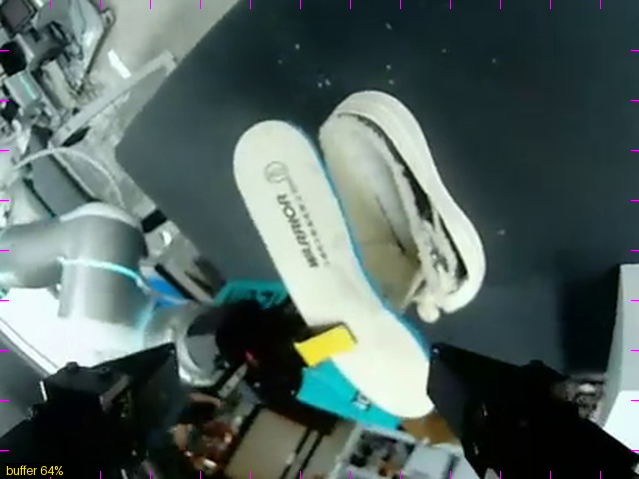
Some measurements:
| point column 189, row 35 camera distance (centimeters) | 118 |
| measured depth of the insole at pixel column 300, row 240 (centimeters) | 22 |
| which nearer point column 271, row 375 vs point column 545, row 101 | point column 545, row 101 |
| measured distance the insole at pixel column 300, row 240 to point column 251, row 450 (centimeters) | 384 |
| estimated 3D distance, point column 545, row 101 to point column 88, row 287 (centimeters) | 47 |
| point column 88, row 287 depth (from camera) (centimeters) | 31 |
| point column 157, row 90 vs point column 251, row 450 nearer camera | point column 157, row 90 |
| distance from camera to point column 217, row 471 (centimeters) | 327 |
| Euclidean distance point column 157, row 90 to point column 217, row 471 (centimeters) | 423 |
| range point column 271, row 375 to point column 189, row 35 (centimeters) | 141 |
